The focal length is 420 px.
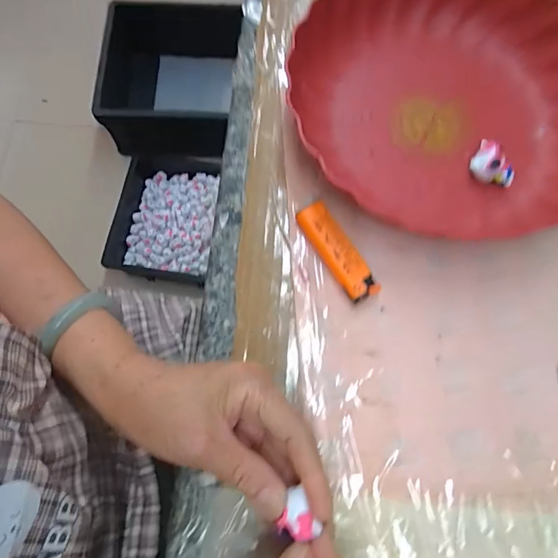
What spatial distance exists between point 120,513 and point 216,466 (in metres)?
0.143

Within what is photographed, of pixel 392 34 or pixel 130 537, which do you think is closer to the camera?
pixel 130 537

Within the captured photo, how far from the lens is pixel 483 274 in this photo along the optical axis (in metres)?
0.310

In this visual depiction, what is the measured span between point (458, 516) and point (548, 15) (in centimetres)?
39.4

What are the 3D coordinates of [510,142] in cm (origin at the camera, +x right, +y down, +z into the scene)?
(19.0, -11.2, 35.2)

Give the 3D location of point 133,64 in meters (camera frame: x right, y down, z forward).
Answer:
(-0.520, -0.763, 1.554)

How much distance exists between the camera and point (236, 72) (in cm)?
37.6

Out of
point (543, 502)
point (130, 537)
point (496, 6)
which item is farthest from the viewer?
point (496, 6)

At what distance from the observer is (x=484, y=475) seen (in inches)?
10.60

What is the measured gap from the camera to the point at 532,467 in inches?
10.66

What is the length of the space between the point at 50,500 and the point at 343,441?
16.8 cm

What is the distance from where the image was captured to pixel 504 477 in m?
0.269

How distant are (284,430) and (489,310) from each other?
179 mm

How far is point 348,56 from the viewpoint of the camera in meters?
0.363

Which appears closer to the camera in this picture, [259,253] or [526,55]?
[259,253]

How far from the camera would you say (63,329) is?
0.258 metres

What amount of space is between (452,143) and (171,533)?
0.354 m

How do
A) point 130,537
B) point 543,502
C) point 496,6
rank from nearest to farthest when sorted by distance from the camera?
point 543,502, point 130,537, point 496,6

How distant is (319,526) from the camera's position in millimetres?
215

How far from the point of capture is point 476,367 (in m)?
0.293

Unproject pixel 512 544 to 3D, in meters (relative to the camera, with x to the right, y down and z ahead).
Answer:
(0.145, 0.165, 0.256)

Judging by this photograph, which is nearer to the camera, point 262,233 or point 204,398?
point 204,398

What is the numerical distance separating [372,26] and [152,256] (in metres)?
0.807
